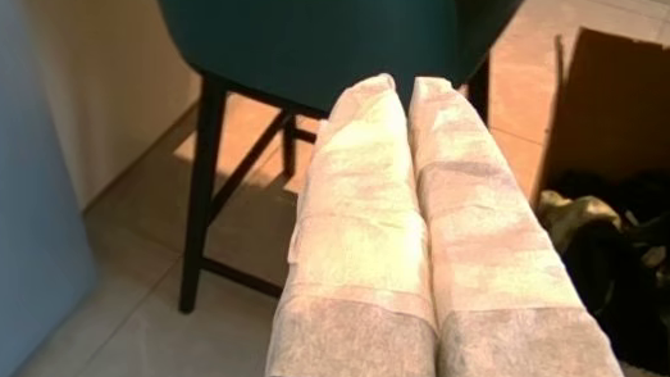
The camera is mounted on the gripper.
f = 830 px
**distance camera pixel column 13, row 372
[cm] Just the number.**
124.6

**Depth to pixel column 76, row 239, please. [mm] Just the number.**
1264

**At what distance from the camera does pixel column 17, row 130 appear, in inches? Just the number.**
41.9

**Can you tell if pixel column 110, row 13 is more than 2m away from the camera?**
No.

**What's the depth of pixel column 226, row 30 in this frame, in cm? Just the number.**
90.2

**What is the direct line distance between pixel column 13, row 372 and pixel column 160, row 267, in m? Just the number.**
0.280

